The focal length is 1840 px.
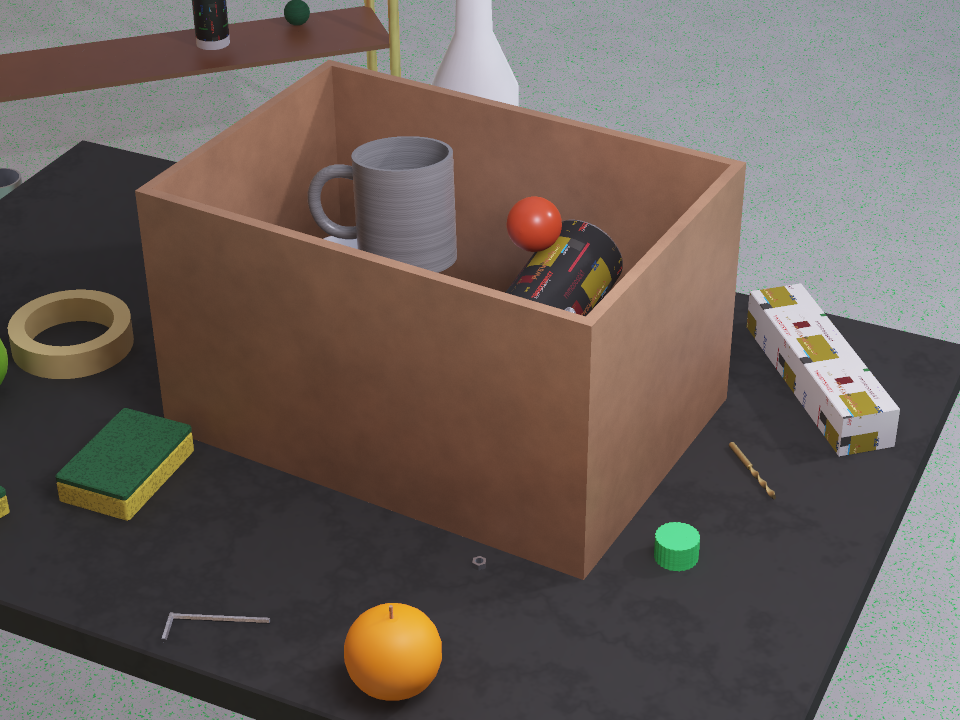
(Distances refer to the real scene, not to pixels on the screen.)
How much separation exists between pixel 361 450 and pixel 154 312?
19.8 centimetres

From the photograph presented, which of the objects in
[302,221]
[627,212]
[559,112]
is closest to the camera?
[627,212]

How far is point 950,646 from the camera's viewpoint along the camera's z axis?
86.04 inches

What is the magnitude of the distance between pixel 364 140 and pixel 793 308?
0.392 metres

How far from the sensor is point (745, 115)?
10.955ft

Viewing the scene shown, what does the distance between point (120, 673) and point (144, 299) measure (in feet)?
2.198

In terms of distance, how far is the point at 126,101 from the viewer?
3.406 metres

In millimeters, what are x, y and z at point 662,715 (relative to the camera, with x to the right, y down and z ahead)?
(121, 236, 1221)

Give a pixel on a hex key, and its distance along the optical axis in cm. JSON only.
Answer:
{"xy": [209, 618], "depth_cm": 129.8}

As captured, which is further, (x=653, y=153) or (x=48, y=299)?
(x=48, y=299)

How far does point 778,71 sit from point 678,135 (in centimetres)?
33.6

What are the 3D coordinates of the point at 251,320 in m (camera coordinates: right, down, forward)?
(-0.171, -0.030, 1.373)

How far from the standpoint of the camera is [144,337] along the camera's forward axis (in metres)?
1.602

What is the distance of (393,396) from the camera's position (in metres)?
1.337

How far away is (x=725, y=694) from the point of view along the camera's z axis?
123.6cm

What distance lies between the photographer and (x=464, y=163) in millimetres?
1523

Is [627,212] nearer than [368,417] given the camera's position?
No

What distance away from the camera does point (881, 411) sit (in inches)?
56.62
